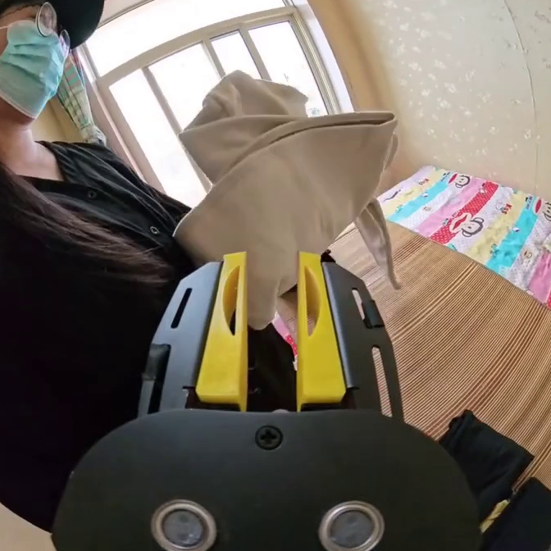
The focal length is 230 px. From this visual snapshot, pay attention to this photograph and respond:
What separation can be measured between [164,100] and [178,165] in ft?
1.836

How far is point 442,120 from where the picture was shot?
1151mm

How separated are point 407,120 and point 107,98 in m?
2.441

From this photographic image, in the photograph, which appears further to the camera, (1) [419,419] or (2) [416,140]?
(2) [416,140]

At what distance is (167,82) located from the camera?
1.283 meters

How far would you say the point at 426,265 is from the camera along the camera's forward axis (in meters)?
0.888

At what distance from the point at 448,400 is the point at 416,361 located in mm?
169

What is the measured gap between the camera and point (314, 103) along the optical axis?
1700mm

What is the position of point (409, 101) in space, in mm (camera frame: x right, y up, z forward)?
(1069, 1336, 1288)

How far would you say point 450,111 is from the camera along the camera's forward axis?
103.9 cm

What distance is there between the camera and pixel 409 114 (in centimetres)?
137.5

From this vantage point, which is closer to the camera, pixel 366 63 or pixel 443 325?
pixel 443 325

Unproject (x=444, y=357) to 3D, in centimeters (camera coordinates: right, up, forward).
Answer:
(53.9, -26.7, 59.4)

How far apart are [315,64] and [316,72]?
79 millimetres

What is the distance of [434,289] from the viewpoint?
2.603 feet

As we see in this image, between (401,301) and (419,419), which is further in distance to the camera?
(401,301)

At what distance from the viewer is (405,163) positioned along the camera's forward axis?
68.80 inches

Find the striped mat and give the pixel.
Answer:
[498,351]
